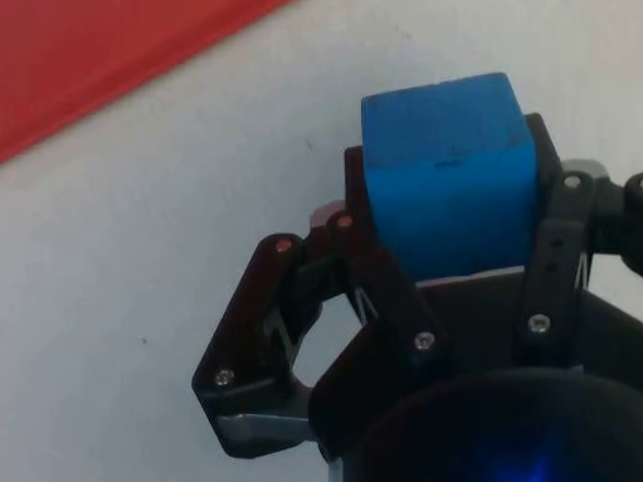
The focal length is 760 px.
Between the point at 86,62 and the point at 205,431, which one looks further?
the point at 205,431

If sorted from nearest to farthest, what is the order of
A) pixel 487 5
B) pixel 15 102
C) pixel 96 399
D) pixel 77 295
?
pixel 487 5
pixel 15 102
pixel 77 295
pixel 96 399

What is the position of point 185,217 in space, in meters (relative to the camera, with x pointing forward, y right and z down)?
(0.421, -0.074, -0.013)

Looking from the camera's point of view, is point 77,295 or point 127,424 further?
point 127,424

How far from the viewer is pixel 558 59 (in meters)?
0.362

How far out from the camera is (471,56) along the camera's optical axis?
364mm

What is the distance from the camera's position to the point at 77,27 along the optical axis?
0.371m

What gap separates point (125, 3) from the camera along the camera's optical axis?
363mm

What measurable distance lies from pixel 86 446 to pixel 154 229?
0.607ft

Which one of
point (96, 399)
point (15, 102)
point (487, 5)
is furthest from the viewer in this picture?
point (96, 399)

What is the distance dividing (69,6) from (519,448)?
327mm

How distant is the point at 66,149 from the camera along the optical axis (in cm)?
40.6

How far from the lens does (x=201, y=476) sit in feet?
1.736

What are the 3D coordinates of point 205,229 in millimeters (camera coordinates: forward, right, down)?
(425, -64, -6)

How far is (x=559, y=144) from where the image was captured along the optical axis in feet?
1.260

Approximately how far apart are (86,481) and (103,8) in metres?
0.333

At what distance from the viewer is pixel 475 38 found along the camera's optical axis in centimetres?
35.9

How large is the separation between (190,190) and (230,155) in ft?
0.104

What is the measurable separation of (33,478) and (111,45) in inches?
12.86

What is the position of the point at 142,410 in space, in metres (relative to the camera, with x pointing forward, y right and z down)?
(0.500, -0.116, 0.111)

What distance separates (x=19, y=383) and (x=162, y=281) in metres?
0.132

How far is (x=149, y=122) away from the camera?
39.4cm
